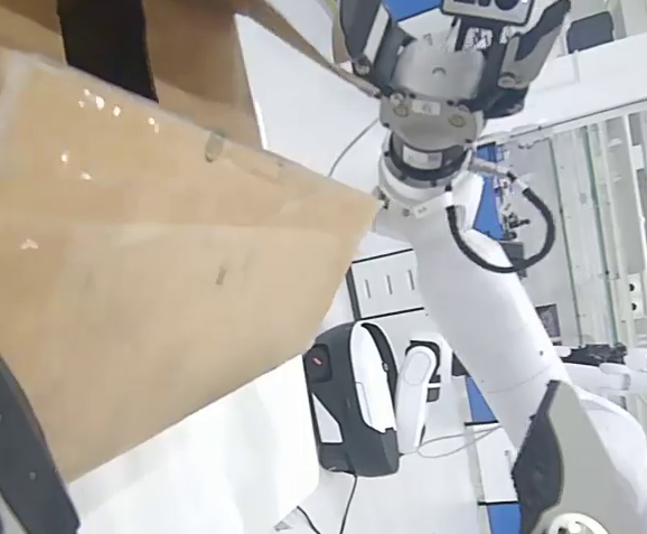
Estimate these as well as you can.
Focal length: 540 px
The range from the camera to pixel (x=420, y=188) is 44 centimeters.
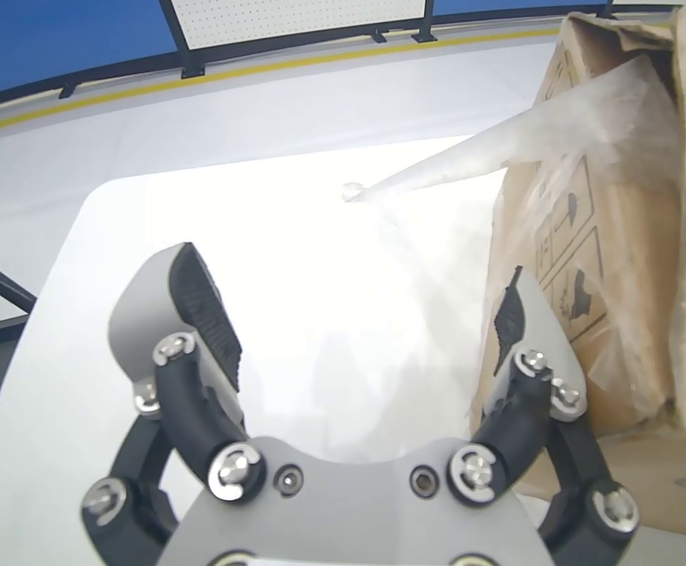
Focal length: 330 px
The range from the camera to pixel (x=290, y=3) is 164 centimeters.
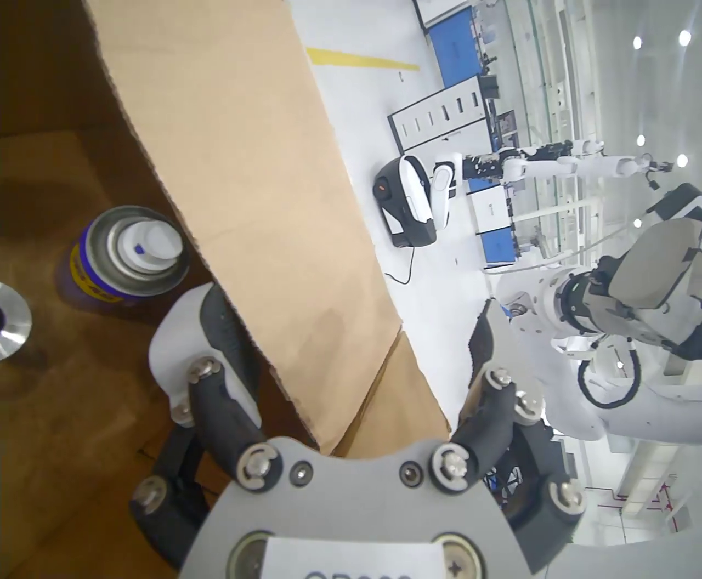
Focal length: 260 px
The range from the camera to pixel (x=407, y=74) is 347 centimeters.
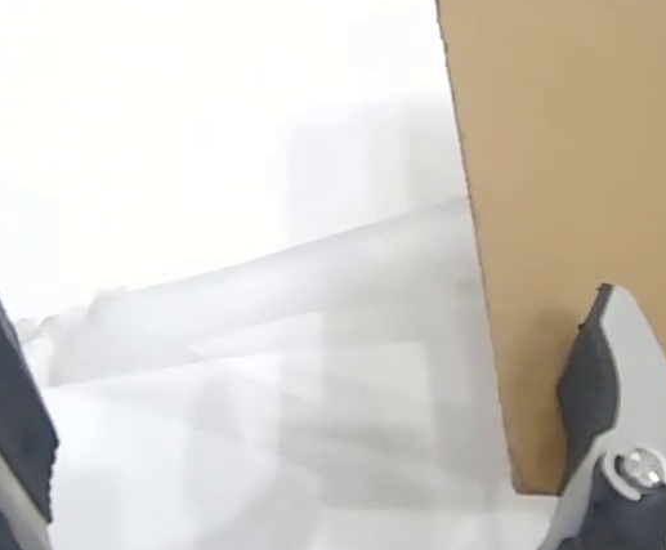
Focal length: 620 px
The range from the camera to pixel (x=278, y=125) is 35 centimeters.
